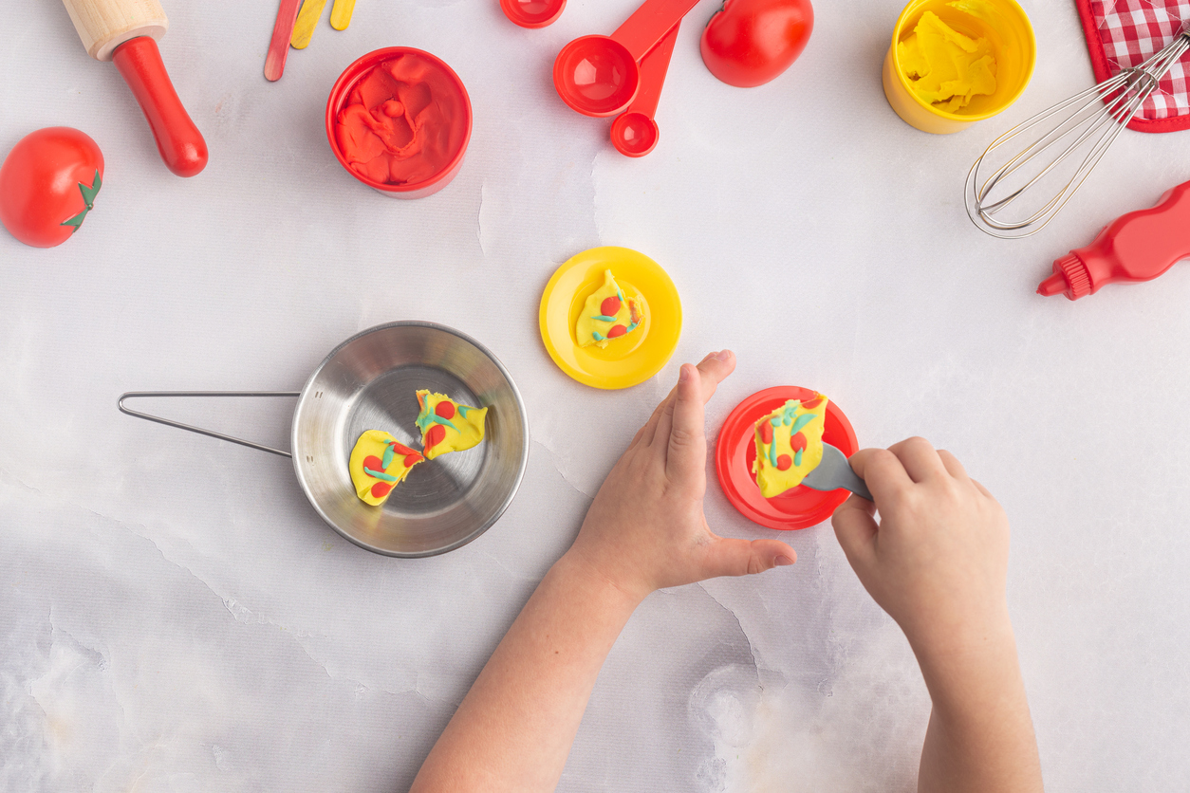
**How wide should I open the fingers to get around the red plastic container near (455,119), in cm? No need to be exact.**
Around 6 cm.

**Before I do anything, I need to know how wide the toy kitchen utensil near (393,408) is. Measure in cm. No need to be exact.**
Around 10 cm.

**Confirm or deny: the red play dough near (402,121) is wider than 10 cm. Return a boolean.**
False

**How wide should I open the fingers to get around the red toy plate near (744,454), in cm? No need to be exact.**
Around 6 cm.

